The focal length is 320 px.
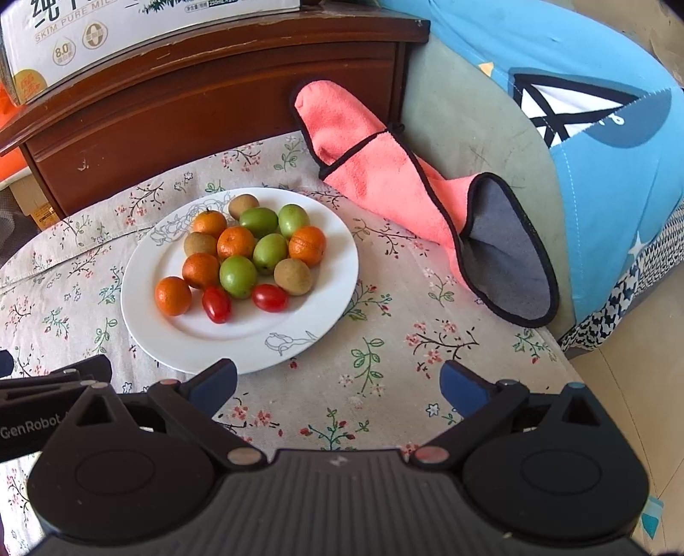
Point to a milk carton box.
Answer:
(128, 30)

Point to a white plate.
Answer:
[145, 294]

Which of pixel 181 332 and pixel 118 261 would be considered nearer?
pixel 181 332

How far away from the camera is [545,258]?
0.722 feet

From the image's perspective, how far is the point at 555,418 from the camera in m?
0.060

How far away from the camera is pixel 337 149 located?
315 mm

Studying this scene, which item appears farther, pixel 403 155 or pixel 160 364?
pixel 403 155

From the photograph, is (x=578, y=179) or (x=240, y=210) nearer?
(x=578, y=179)

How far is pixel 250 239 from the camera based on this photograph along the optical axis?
0.248 meters

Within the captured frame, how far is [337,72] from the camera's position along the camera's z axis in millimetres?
286

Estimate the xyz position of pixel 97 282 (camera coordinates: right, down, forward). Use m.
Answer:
(-0.239, -0.007, 0.251)

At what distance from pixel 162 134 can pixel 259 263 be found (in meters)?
0.189

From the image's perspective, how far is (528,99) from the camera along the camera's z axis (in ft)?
0.596

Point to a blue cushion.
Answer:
[599,86]

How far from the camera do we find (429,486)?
4.7 centimetres

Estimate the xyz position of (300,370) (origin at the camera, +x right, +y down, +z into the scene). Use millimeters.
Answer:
(-25, 56, 212)

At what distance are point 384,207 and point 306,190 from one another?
0.291 feet

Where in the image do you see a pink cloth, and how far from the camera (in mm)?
[376,170], 312 mm

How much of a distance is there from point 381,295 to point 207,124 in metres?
0.249

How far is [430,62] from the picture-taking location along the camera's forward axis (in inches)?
10.86

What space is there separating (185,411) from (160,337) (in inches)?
6.43
